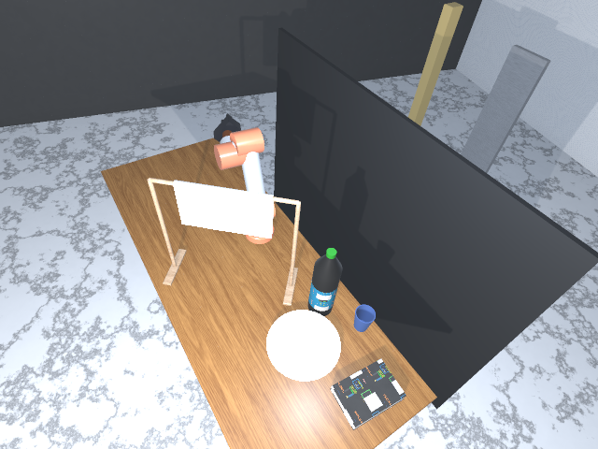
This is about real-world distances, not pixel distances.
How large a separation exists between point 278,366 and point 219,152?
2.367 ft

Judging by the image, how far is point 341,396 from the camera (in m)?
1.118

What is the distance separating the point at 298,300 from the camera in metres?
1.357

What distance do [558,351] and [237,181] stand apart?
1962 millimetres

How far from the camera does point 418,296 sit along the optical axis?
1.633 m

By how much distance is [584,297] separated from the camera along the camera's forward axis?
7.691ft

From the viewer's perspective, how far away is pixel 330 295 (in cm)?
122.1

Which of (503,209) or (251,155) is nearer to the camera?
(503,209)

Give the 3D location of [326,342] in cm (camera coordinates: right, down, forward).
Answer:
(9.1, 38.9, 125.1)

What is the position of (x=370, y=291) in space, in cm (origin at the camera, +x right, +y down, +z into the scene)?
(36.9, 34.5, 195.9)

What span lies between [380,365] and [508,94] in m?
2.092

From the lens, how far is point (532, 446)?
176.2cm

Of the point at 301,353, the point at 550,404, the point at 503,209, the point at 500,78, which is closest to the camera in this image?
the point at 503,209

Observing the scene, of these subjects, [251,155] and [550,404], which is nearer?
[251,155]

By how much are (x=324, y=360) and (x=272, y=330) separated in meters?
0.194

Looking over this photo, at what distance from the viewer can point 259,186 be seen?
138.0 centimetres

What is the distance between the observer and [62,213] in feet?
8.226
